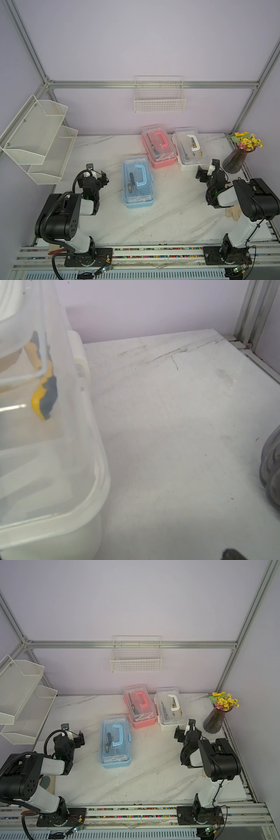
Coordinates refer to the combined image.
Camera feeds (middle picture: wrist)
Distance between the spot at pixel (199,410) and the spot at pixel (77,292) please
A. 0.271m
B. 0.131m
A.

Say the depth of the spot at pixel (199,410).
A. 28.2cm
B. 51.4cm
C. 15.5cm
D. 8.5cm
A.

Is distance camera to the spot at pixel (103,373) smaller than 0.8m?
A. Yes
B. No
A.

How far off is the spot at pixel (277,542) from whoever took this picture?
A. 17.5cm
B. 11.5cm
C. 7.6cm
A.

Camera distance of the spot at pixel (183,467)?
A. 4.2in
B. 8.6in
B.

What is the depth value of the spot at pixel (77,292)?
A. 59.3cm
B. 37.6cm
B.

